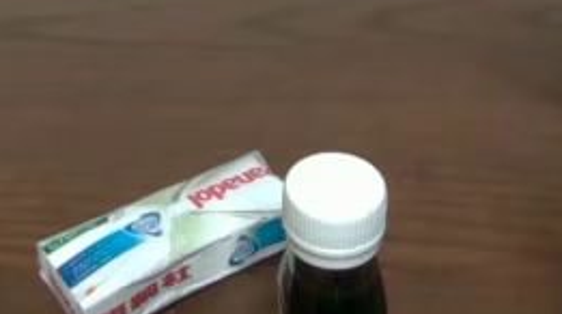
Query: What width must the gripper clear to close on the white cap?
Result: 2.8 cm
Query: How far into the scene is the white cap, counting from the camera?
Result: 19.7 cm
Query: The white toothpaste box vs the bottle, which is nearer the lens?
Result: The bottle
